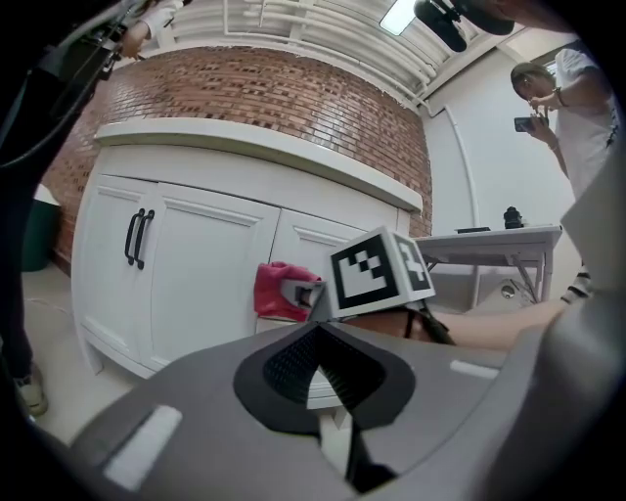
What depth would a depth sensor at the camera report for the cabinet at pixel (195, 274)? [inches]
approximately 9.6 inches
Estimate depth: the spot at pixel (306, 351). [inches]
approximately 3.4 inches
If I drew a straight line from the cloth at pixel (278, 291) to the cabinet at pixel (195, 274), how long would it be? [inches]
approximately 7.0 inches
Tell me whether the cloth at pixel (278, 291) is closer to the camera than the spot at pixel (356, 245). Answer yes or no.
no
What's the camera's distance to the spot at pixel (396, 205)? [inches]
approximately 14.5 inches
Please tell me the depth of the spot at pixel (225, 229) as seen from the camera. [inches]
approximately 10.4 inches
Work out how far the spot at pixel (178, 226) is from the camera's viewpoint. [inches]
approximately 9.3 inches
